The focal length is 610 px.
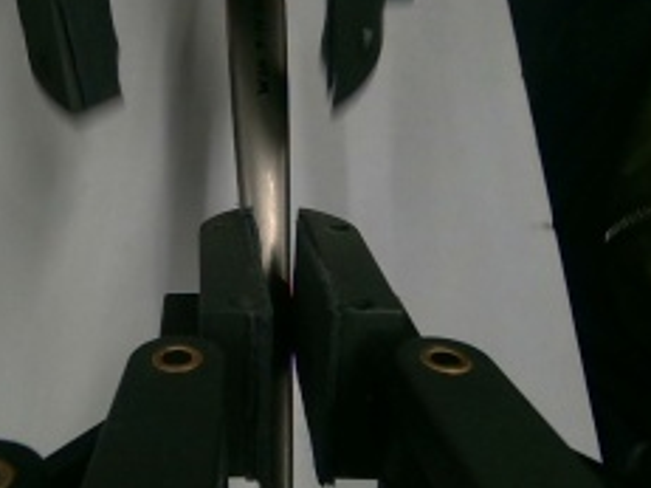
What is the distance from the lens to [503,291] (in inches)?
6.69

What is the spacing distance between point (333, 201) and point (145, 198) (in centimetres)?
5.2

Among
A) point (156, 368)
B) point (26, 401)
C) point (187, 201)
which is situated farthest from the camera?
point (187, 201)

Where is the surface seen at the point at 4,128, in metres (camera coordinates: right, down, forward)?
(-0.093, -0.034, 0.164)

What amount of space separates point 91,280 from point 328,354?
0.316 ft

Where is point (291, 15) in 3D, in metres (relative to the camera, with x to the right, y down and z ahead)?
(-0.011, -0.073, 0.195)

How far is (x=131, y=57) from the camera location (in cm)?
17.9

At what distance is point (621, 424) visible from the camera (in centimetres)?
24.0

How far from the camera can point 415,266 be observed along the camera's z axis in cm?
16.9

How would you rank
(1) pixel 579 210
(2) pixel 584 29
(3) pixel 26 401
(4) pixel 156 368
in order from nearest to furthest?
(4) pixel 156 368, (3) pixel 26 401, (1) pixel 579 210, (2) pixel 584 29

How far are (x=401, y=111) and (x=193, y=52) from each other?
0.066 metres

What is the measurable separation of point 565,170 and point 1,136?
8.64 inches

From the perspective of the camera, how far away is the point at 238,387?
76 millimetres

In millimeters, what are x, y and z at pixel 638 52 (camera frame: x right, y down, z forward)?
(137, -86, 296)

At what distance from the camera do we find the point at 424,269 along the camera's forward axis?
0.169 metres

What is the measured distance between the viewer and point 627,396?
0.242 meters

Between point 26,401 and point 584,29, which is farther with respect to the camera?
point 584,29

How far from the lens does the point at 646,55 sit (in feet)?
0.961

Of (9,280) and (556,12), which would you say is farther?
(556,12)

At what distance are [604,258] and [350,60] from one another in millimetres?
182

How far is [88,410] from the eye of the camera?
0.140 meters

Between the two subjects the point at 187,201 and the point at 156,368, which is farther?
the point at 187,201

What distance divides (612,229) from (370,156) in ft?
0.385
